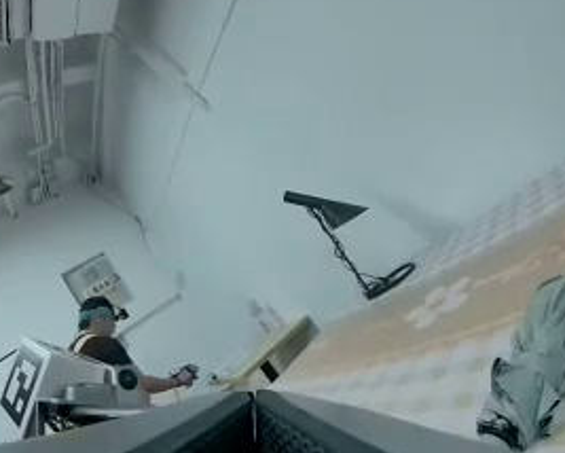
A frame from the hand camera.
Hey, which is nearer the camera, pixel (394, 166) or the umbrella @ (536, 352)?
The umbrella @ (536, 352)

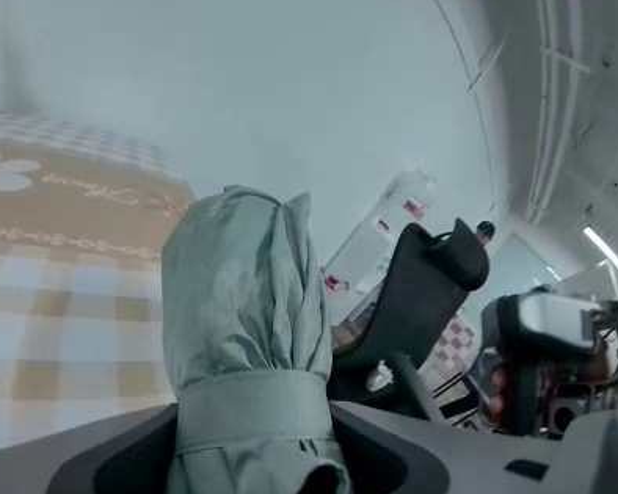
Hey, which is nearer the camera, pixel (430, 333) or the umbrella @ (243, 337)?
The umbrella @ (243, 337)

